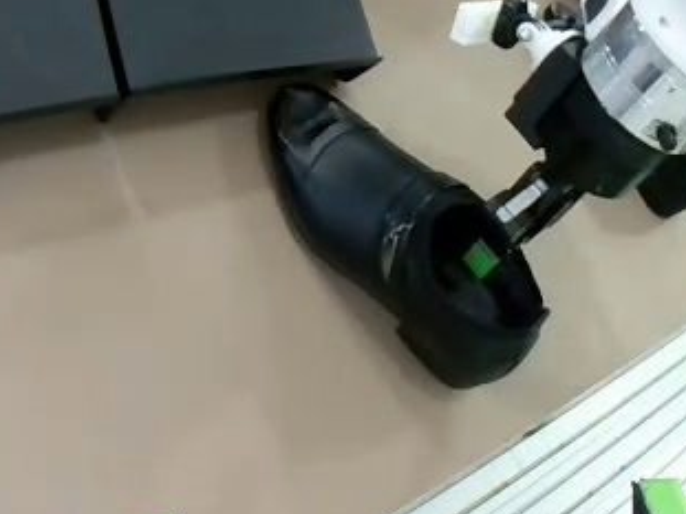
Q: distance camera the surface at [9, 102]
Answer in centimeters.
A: It's 47.4 centimeters away.
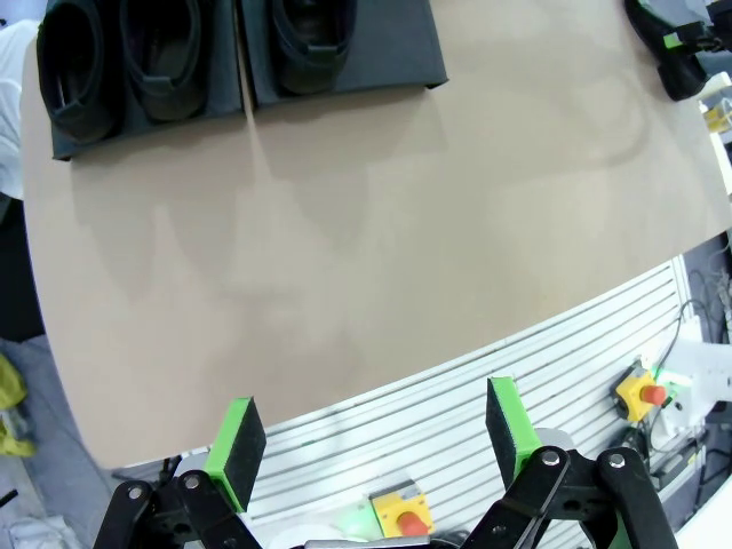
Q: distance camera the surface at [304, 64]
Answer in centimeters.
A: It's 32.1 centimeters away.
